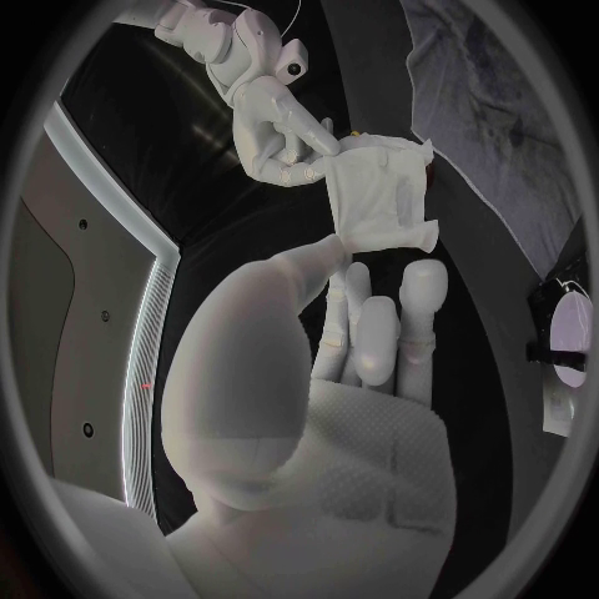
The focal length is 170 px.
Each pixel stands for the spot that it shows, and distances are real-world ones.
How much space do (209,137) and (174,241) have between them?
3.028 feet

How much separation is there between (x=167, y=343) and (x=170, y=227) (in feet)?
2.785

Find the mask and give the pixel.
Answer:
(378, 201)

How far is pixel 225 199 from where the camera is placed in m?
1.059

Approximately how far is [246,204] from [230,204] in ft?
0.428

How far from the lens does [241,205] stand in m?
1.093

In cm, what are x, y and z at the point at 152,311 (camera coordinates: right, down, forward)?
(-116.8, 7.2, 102.3)

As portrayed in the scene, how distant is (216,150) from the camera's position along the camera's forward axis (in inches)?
31.46

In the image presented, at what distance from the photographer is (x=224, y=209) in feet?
3.669

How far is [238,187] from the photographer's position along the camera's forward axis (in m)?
1.005

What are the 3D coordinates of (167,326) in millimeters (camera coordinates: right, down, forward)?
(-999, 158, 1025)

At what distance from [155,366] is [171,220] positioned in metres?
0.966

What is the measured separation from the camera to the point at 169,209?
41.93 inches

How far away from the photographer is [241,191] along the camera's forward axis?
1.029 metres

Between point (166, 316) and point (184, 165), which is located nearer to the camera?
point (184, 165)

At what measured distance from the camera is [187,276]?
1128 millimetres

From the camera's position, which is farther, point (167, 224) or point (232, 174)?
point (167, 224)
